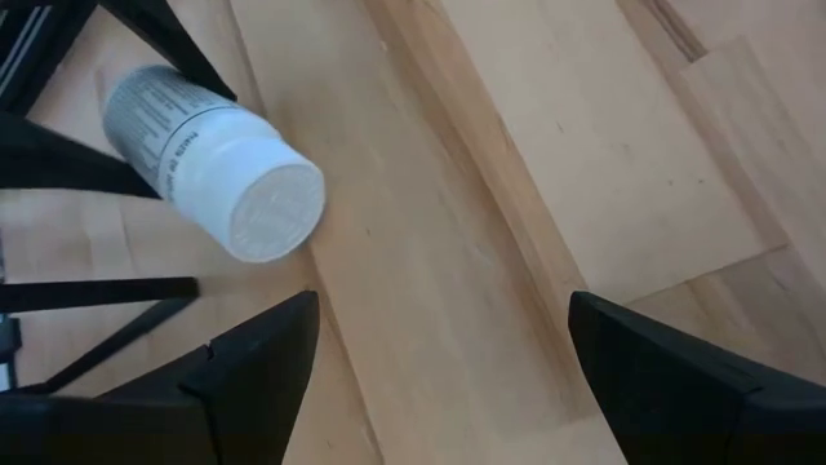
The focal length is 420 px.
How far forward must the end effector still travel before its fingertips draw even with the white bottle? approx. 4.6 centimeters
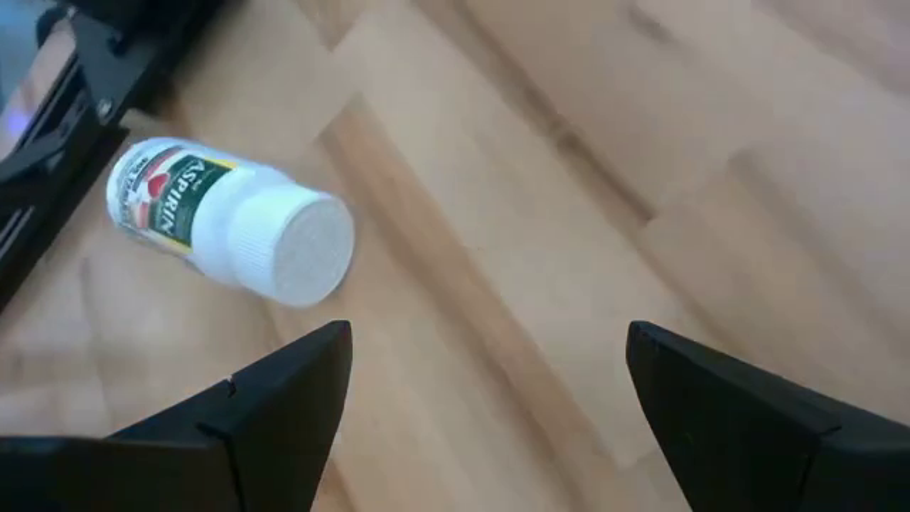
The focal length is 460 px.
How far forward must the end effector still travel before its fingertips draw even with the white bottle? approx. 6.2 centimeters
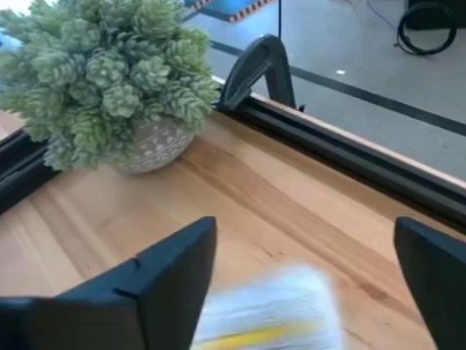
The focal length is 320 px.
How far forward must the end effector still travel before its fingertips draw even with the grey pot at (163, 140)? approx. 15.6 centimeters
